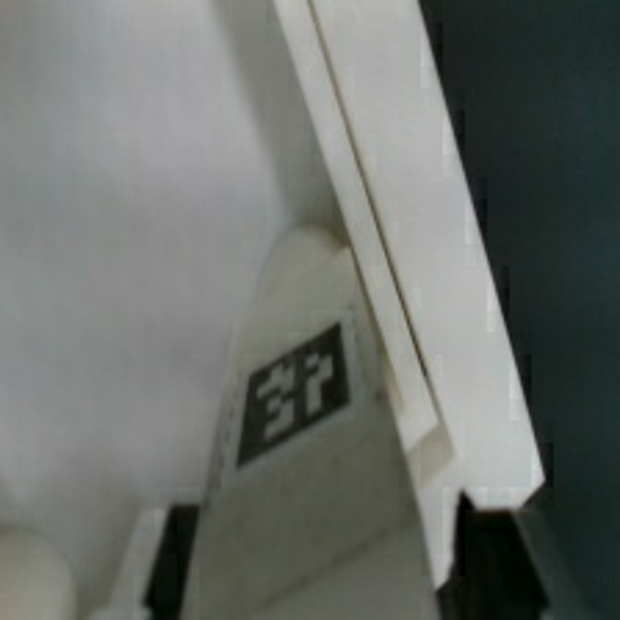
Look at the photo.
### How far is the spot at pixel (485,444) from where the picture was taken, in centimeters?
12.5

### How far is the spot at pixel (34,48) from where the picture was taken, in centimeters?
12.2

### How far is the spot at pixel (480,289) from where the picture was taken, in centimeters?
11.7

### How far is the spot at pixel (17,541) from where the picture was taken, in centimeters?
14.9

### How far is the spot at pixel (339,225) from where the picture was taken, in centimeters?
13.5

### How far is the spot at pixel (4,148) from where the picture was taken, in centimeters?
12.7

